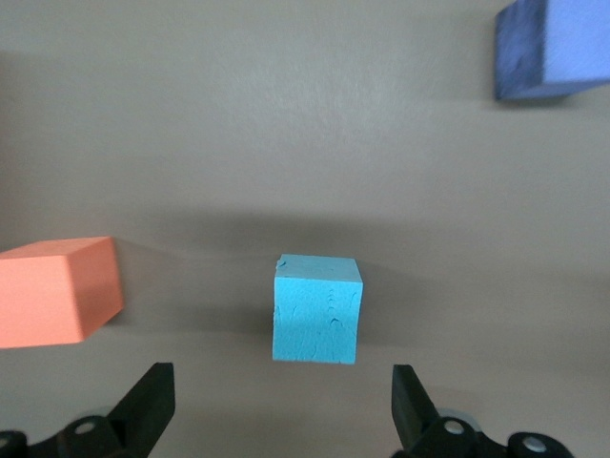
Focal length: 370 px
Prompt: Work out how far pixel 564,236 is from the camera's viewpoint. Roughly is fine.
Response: 296 mm

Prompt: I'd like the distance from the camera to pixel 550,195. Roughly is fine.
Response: 289 mm

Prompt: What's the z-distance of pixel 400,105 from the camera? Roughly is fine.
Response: 276 mm

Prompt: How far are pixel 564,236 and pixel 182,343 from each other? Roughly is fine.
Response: 330 mm

